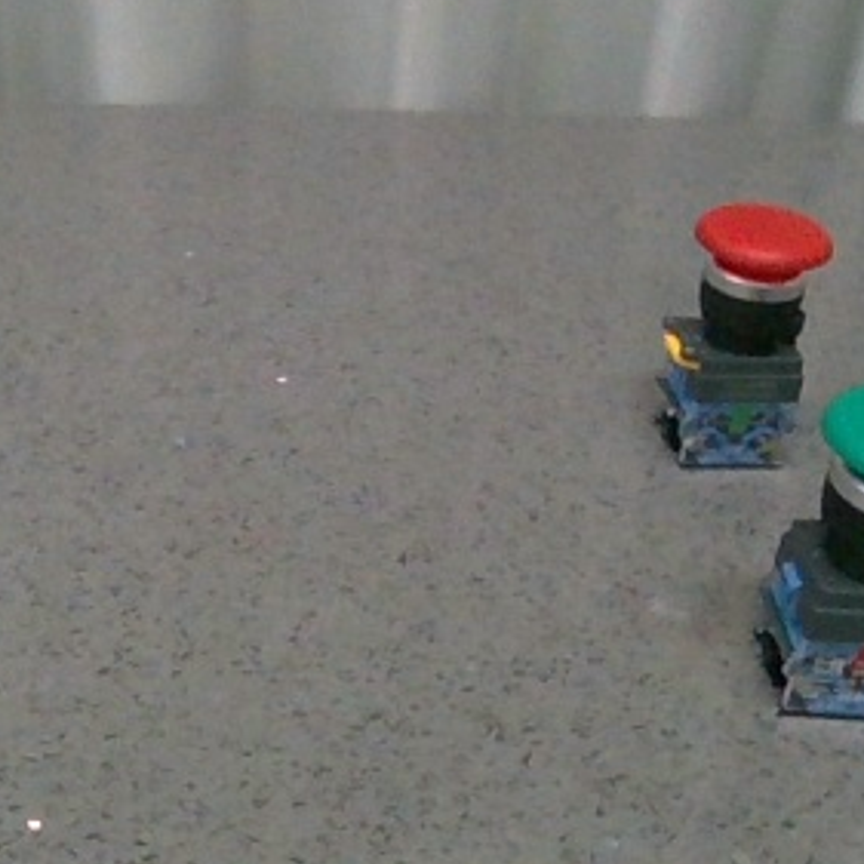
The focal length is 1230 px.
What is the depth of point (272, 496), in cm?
36.7
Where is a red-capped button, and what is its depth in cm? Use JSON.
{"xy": [757, 241], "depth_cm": 34.9}
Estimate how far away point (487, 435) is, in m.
0.396
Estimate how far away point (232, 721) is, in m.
0.290
